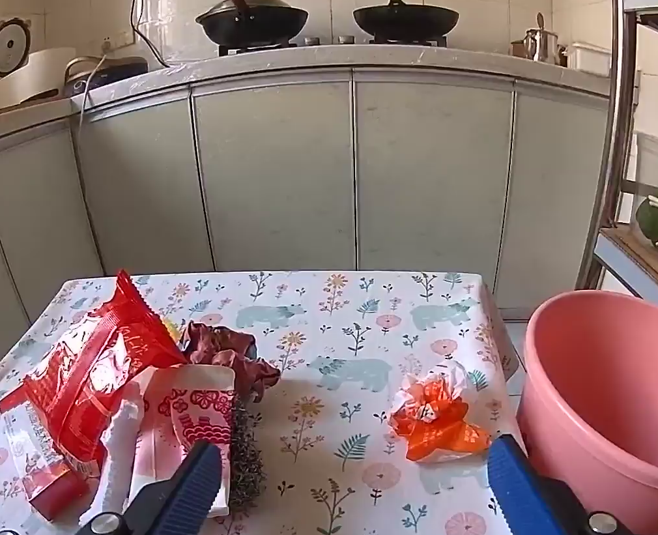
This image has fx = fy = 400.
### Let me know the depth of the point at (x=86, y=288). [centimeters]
~45.4 cm

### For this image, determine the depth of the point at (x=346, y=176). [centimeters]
~98.5 cm

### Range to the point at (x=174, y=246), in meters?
~1.081 m

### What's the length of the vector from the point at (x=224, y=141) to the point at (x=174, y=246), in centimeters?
~33.3 cm

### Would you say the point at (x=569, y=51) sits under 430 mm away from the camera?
No

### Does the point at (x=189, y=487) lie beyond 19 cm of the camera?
No

